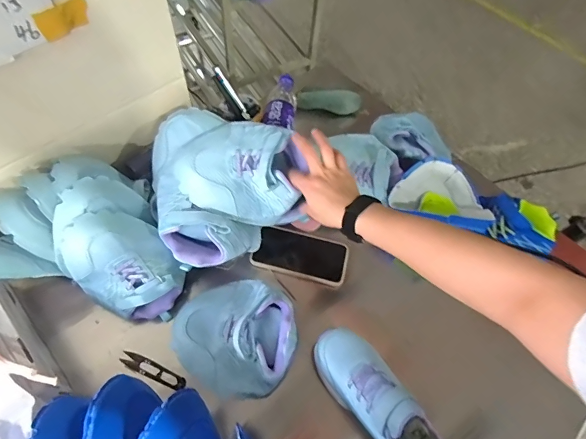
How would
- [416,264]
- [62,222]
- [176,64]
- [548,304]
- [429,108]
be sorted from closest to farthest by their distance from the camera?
[548,304] < [416,264] < [62,222] < [176,64] < [429,108]

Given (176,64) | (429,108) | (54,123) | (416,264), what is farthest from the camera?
(429,108)

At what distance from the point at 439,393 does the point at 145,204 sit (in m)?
0.55

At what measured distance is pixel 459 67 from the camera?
2.02m

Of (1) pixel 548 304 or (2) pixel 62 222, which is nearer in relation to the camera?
(1) pixel 548 304

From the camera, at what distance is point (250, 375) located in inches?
20.48

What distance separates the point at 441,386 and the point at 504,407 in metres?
0.09

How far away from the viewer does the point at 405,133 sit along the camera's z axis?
2.374 ft

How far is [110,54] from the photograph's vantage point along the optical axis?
1.757 ft

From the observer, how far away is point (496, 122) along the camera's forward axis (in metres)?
1.88

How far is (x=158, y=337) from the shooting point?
0.57m

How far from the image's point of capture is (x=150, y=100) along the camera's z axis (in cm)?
63.2

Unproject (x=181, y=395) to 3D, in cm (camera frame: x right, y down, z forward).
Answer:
(-12.4, 19.6, 40.5)

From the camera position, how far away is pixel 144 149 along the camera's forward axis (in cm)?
68.5

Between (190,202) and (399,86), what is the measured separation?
5.641ft

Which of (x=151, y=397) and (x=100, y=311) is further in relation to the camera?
(x=100, y=311)

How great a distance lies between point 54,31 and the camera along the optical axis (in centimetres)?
43.7

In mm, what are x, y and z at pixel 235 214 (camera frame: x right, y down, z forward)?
(-87, -8, 552)

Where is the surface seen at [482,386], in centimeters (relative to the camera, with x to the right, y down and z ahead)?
(28.2, 24.9, 55.1)

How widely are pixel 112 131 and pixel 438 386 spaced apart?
680 mm

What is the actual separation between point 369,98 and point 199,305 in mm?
599

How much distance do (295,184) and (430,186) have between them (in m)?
0.29

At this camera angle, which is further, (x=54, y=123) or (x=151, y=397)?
(x=54, y=123)
